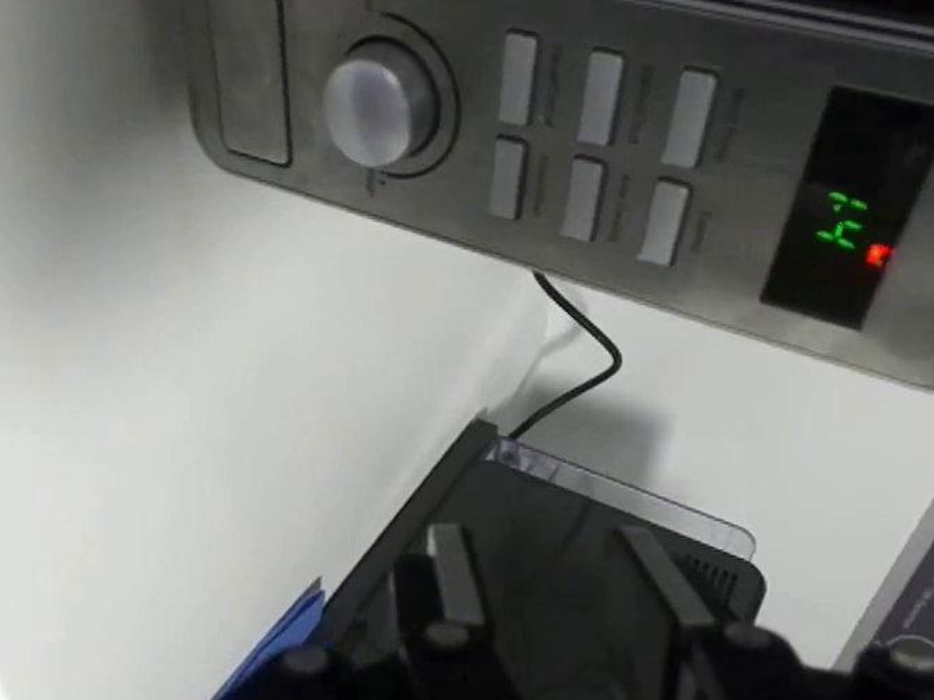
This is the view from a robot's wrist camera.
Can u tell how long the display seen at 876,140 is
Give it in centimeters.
Approx. 5.2 centimeters
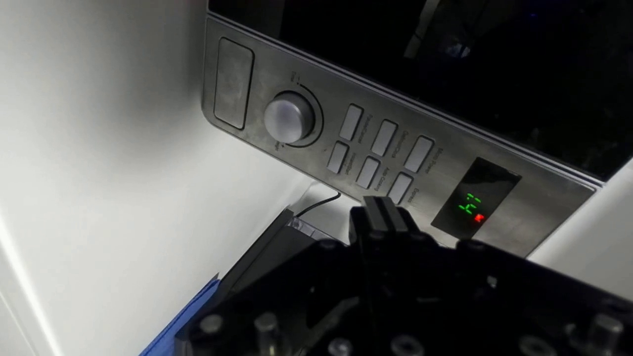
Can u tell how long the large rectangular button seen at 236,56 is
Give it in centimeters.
Approx. 5.5 centimeters
